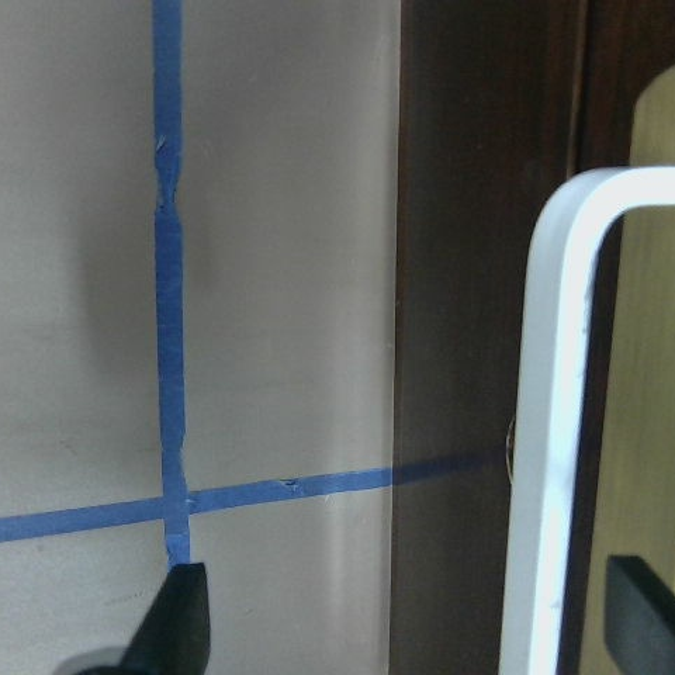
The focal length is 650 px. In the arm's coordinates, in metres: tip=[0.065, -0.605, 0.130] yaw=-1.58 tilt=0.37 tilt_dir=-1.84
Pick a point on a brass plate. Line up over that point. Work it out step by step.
Brass plate: pixel (664, 350)
Spot straight below the gripper: (274, 415)
Offset right in the image ≈ 0.049 m
Offset up in the image ≈ 0.056 m
Image right, in the arm's axes = (cos(yaw), sin(yaw)) = (cos(-1.58), sin(-1.58)) = (-0.009, -1.000)
Image up, in the arm's axes = (-sin(yaw), cos(yaw)) = (1.000, -0.009)
Move = offset right × image right + offset up × image up = 0.049 × (-0.009, -1.000) + 0.056 × (1.000, -0.009) = (0.056, -0.050) m
Goal = tip + move = (0.065, -0.605) + (0.056, -0.050) = (0.121, -0.655) m
Length of the move = √(0.056² + (-0.050)²) = 0.075 m
Lined up before moving (within 0.02 m)? 0.075 ≥ 0.02, so no
